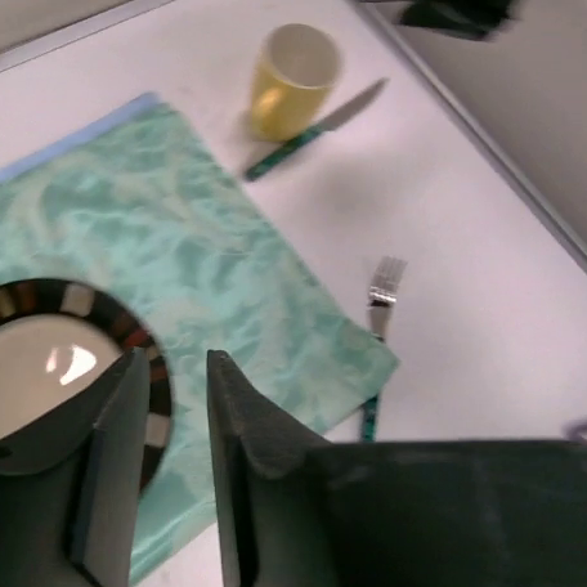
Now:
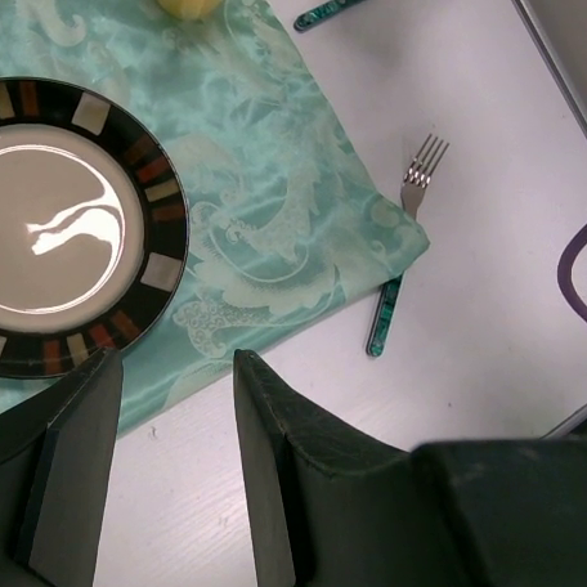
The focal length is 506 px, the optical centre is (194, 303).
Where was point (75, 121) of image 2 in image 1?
[66, 308]
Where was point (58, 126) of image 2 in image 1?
[53, 313]
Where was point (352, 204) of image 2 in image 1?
[323, 331]
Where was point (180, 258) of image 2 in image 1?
[168, 414]
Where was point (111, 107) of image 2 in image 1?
[94, 292]
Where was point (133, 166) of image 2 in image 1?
[119, 337]
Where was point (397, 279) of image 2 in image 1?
[375, 398]
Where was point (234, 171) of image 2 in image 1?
[210, 322]
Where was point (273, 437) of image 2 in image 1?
on the gripper
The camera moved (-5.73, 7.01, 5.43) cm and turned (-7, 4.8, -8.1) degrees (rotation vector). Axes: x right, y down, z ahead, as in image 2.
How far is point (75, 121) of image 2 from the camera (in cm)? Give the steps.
Match in image 1: (66, 308)
Lens distortion: small
Corrected for the turn = (66, 308) rotated by (7, -4.8, 8.1) degrees = (24, 224)
Disparity in y = 224 − 121 = 103 px
Pixels from centre = 224 − 303 = -79 px
Depth = (focal length × move down − pixels from centre × move ahead) ÷ disparity = (506 × 7.01 − (-79) × 5.43) ÷ 103 = (3547.06 − (-428.97)) ÷ 103 = 3976.03 ÷ 103 = 38.6 cm
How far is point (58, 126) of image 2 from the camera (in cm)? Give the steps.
Match in image 1: (53, 313)
Lens distortion: small
Corrected for the turn = (53, 313) rotated by (7, -4.8, 8.1) degrees = (9, 227)
Disparity in y = 227 − 126 = 101 px
Pixels from centre = 227 − 303 = -76 px
Depth = (focal length × move down − pixels from centre × move ahead) ÷ disparity = (506 × 7.01 − (-76) × 5.43) ÷ 101 = (3547.06 − (-412.68)) ÷ 101 = 3959.74 ÷ 101 = 39.2 cm
